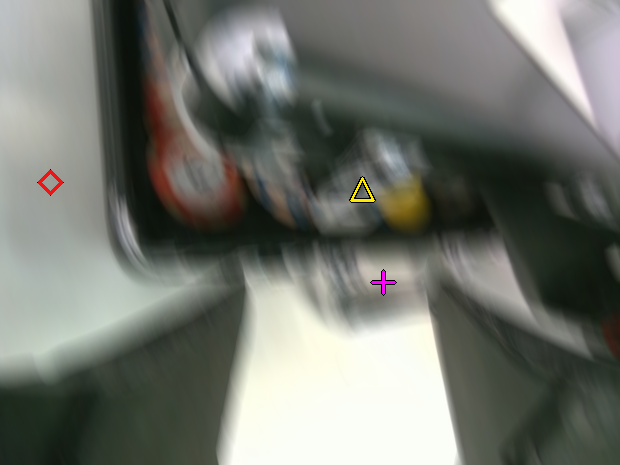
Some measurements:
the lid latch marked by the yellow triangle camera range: 13.2 cm
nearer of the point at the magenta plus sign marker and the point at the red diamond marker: The point at the red diamond marker
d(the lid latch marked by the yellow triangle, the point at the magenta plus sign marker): 14.4 cm
